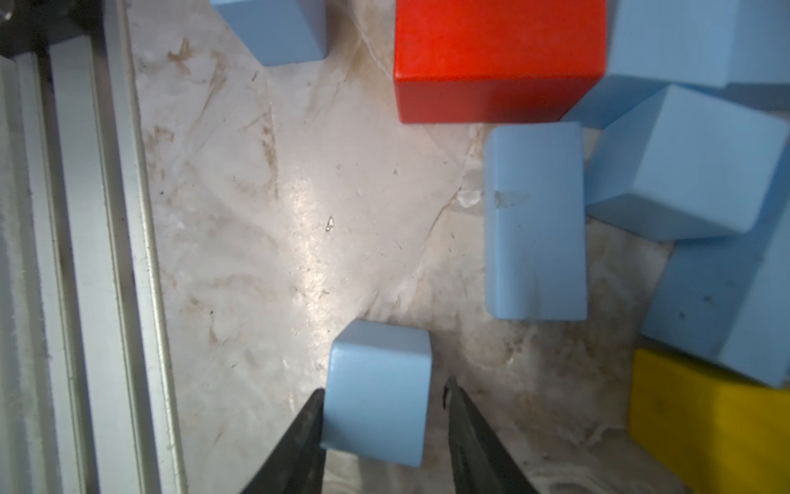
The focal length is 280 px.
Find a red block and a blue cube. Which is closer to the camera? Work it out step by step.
Red block: pixel (495, 60), depth: about 7.9 cm
Blue cube: pixel (281, 28), depth: about 9.9 cm
Comparison: 7.9 < 9.9
Closer: red block
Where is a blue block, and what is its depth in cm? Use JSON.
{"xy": [536, 261], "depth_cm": 8.9}
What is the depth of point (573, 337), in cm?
10.2
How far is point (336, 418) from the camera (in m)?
0.083
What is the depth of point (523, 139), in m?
0.091
